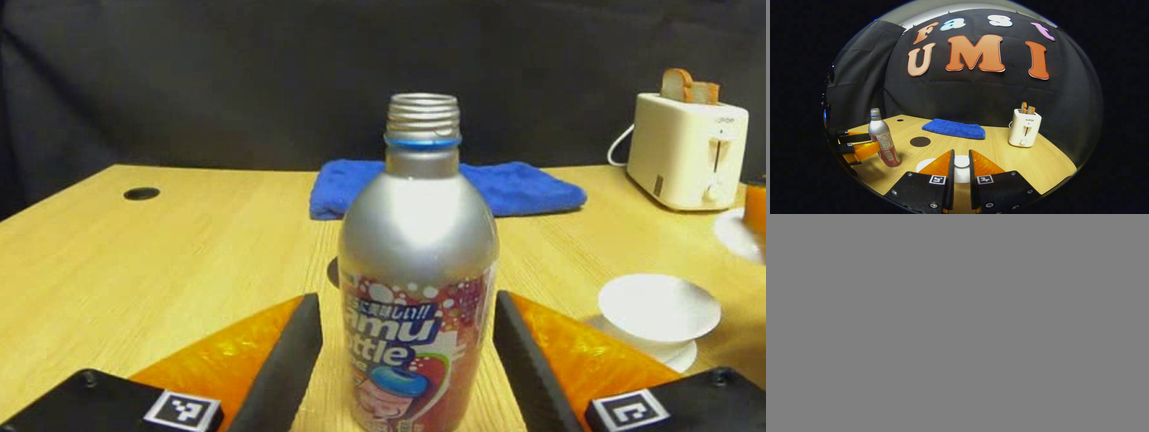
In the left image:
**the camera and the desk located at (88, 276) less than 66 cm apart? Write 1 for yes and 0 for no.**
1

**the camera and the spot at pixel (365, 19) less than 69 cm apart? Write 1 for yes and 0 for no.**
1

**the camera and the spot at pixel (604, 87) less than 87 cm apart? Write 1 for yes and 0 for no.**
1

